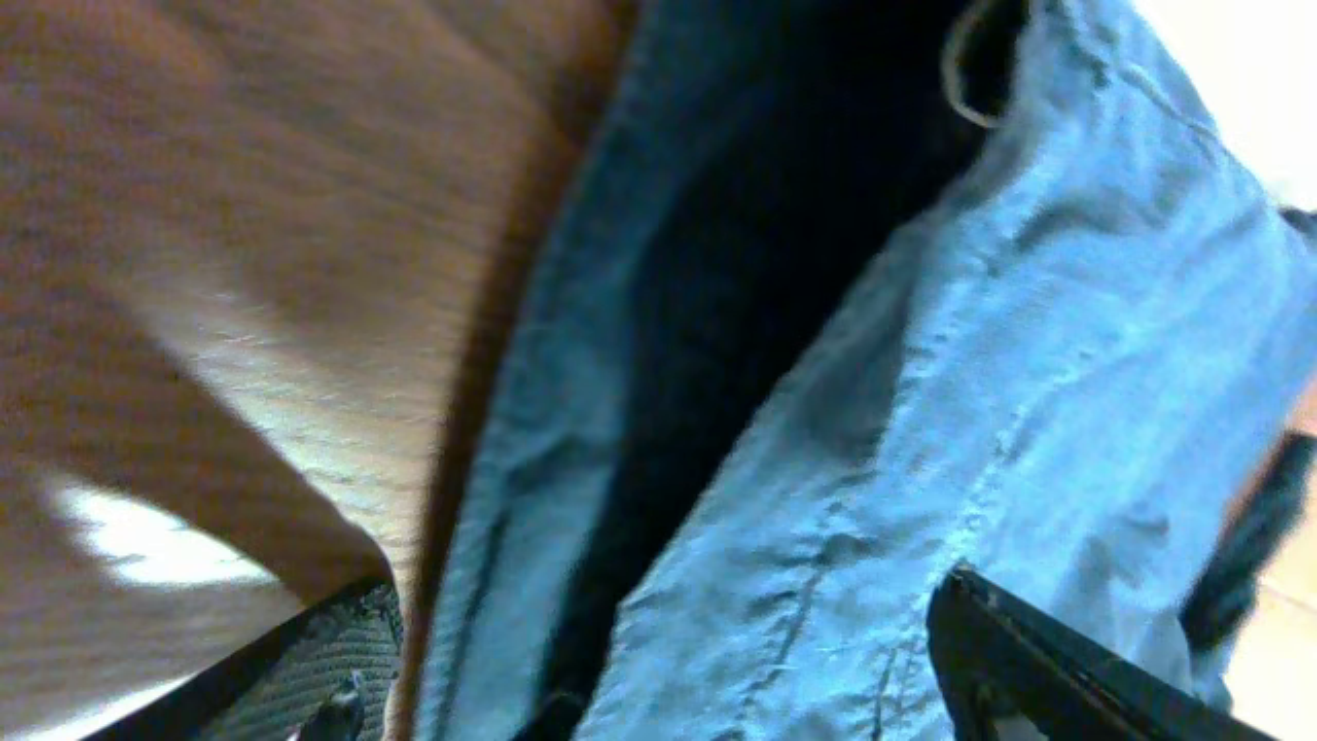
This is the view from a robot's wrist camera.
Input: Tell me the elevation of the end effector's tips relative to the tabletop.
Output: 2.4cm.
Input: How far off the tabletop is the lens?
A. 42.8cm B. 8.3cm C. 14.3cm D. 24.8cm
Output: B
